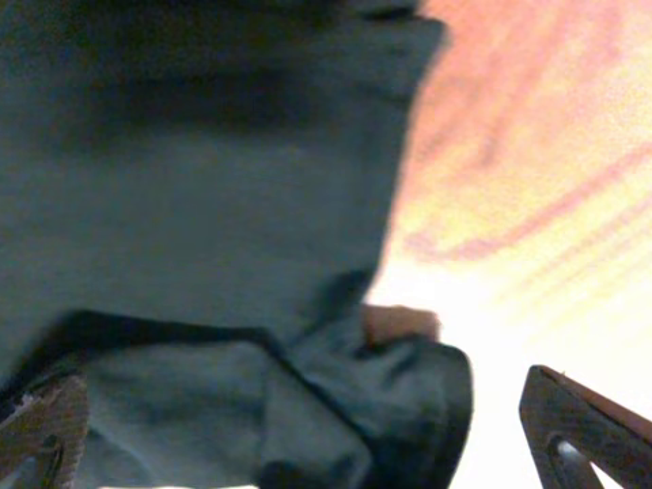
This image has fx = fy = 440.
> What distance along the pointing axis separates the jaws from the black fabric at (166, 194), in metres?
0.116
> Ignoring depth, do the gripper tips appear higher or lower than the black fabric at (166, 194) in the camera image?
lower
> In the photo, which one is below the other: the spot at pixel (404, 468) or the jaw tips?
the spot at pixel (404, 468)
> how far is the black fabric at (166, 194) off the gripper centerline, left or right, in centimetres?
left: 6.1
